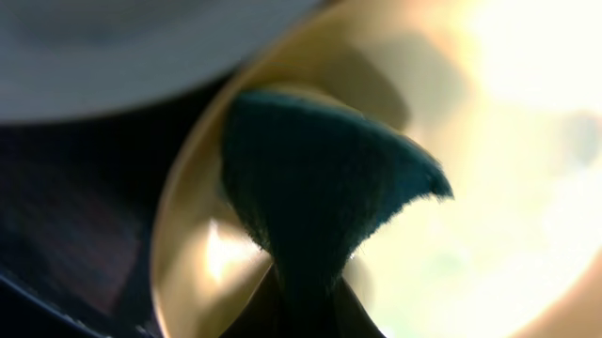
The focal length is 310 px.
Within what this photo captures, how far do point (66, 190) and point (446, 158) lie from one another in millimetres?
123

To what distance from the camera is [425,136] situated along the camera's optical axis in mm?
103

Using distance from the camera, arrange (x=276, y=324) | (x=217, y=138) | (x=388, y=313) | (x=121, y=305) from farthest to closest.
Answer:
(x=388, y=313), (x=121, y=305), (x=217, y=138), (x=276, y=324)

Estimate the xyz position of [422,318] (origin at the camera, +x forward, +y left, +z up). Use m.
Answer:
(0.135, -0.053, -0.066)

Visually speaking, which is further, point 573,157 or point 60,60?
point 573,157

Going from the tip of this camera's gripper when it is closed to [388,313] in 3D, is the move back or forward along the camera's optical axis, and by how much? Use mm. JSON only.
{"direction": "forward", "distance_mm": 36}

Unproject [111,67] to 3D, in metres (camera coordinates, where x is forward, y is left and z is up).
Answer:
(0.075, 0.048, 0.026)

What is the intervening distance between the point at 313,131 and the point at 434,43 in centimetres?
5.1

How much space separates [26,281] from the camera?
0.328 ft

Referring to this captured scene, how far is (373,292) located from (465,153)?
6.6 cm

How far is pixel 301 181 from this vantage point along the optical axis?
0.224ft

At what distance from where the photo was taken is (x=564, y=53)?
98 millimetres

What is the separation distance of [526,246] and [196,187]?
13.4cm

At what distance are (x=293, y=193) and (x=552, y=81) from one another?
9.8cm

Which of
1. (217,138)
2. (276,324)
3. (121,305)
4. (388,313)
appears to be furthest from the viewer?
(388,313)

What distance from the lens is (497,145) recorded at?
10.7 centimetres

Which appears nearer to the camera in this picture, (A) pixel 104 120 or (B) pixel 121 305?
(A) pixel 104 120

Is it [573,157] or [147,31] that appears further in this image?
[573,157]

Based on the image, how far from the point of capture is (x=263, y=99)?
0.237ft

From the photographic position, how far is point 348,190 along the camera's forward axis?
0.068 meters

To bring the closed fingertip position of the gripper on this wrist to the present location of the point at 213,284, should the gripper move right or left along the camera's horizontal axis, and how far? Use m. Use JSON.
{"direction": "left", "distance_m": 0.030}

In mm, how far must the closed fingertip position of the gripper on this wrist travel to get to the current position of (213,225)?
32

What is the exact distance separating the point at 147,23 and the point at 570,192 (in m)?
0.160

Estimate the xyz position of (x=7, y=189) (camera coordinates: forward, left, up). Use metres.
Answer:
(0.088, 0.086, -0.006)

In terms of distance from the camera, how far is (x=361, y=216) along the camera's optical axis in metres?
0.070

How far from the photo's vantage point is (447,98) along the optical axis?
97 millimetres

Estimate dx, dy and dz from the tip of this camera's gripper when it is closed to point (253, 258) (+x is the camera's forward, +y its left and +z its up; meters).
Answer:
(0.008, 0.016, 0.003)
